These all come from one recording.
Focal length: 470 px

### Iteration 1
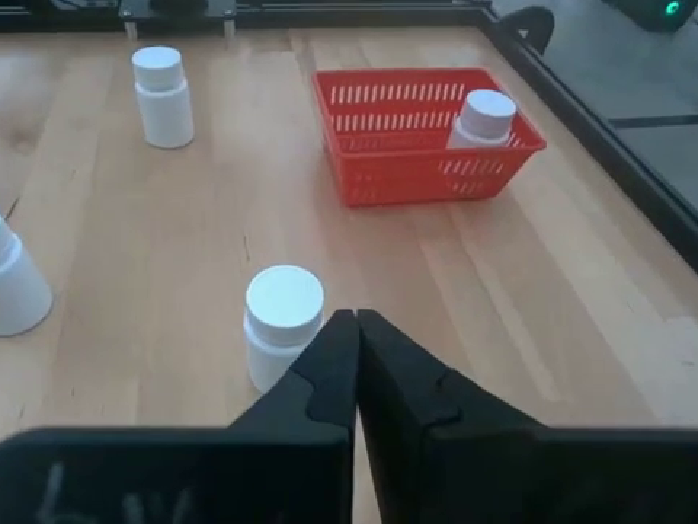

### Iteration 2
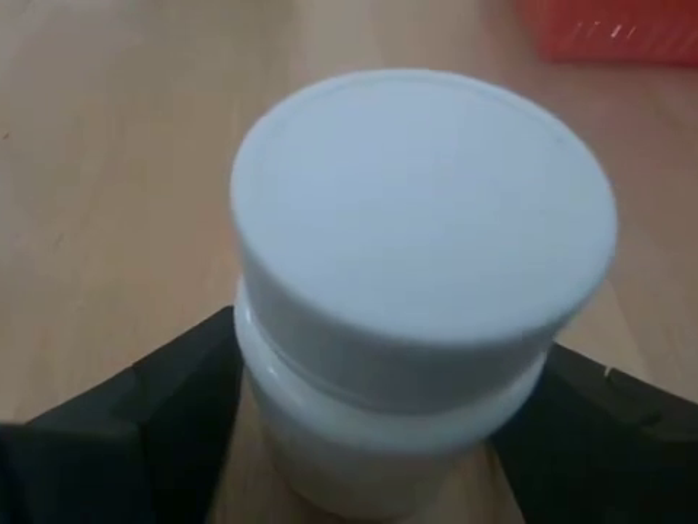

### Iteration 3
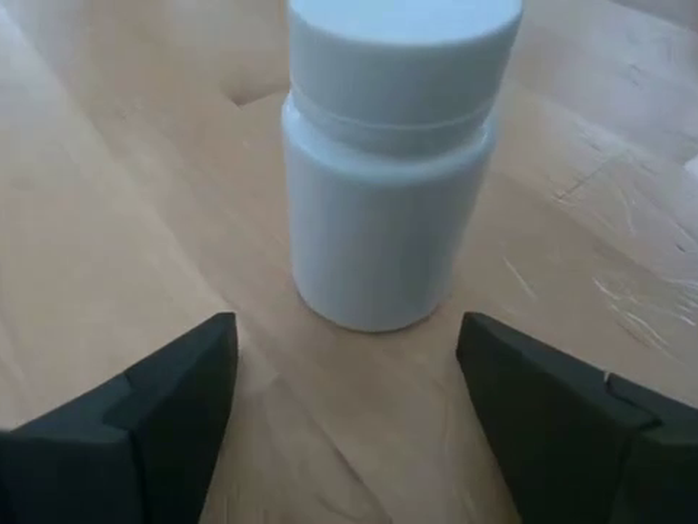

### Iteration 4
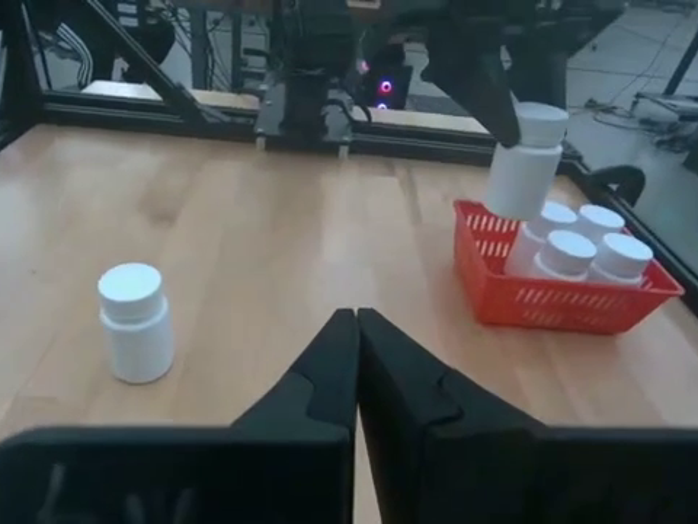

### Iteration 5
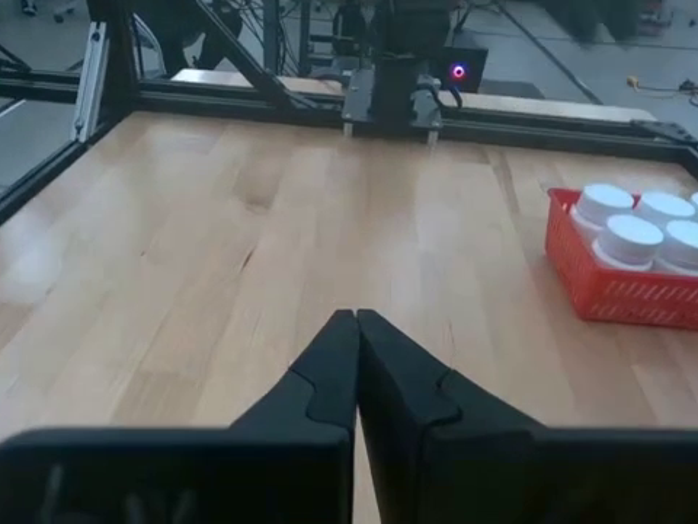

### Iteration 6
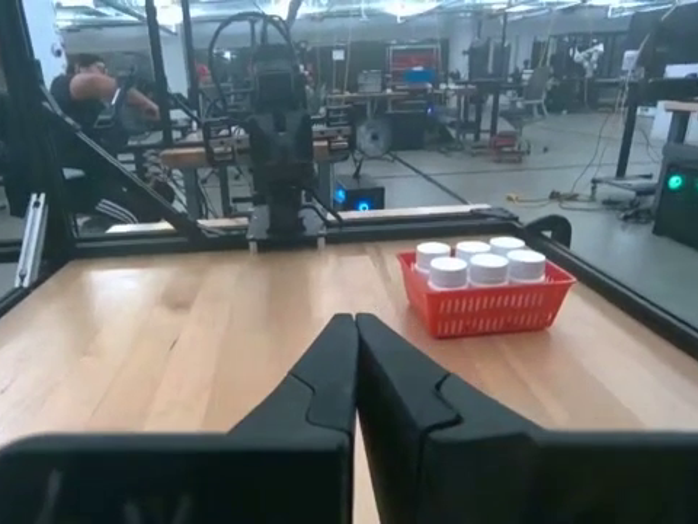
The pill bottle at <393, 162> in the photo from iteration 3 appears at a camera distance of 82 mm.
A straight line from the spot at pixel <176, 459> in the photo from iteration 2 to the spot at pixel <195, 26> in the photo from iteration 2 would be 136 mm long.
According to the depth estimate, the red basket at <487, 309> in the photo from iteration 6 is 472 mm from the camera.
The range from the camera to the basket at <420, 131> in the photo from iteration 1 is 433 mm.
